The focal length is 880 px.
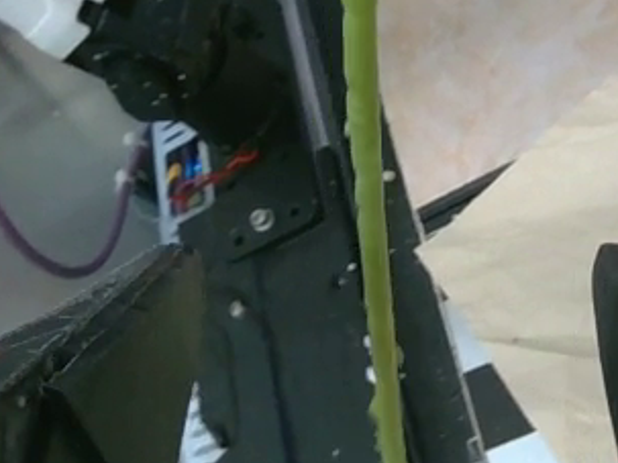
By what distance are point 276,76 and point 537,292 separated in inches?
9.37

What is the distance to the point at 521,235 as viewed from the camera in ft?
1.31

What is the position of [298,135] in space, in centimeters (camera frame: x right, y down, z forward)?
(-0.5, -5.9, 54.0)

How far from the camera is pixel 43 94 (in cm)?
71.7

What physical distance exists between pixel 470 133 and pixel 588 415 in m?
0.18

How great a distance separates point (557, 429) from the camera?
0.36 metres

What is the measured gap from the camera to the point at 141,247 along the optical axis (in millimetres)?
593

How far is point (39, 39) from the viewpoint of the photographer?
44.8 centimetres

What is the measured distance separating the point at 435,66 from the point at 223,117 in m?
0.13

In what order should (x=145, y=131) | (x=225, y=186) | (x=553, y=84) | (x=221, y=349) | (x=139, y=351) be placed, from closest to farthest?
(x=139, y=351)
(x=553, y=84)
(x=221, y=349)
(x=225, y=186)
(x=145, y=131)

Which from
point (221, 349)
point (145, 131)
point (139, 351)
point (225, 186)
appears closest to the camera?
point (139, 351)

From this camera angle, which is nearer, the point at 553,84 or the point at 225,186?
the point at 553,84

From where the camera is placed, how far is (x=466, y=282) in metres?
0.41

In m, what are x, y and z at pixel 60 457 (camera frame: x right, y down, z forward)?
(-0.025, 0.023, 0.096)

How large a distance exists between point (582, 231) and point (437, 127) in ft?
0.45

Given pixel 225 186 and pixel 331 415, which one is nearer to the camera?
pixel 331 415

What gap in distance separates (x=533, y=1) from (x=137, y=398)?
42.2cm

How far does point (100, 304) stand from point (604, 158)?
30.9 cm

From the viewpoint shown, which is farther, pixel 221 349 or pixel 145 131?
pixel 145 131

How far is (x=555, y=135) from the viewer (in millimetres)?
397

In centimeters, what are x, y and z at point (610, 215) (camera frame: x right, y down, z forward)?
(13.2, -0.7, 37.4)

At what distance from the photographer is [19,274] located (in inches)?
25.75

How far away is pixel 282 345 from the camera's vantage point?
0.50 meters
